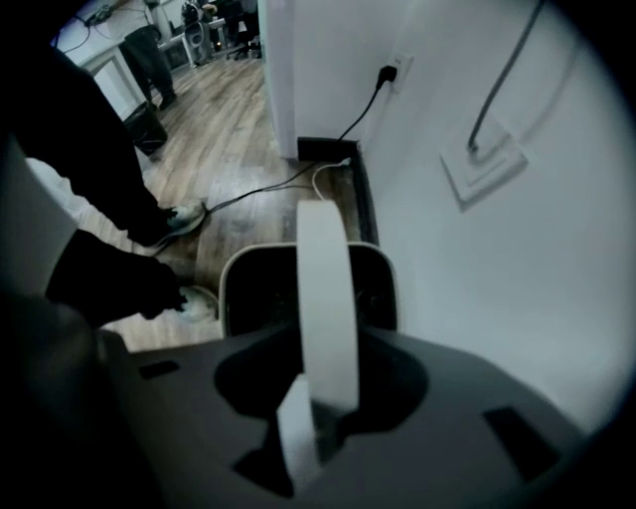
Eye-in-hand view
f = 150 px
Q1. Relative to the camera, is the surface at [219, 133] nearer than the surface at [409, 284]?
A1. No

Q2. Relative to the camera, is the surface at [219, 334] nearer than the surface at [402, 164]?
A2. No

Q3. How far from the camera would you say the surface at [283, 186] is? Use metres.
A3. 0.481 m

Q4. Measure how far the surface at [230, 169] and the surface at [402, 164] are from each other. Use metres.
A4. 0.581 m

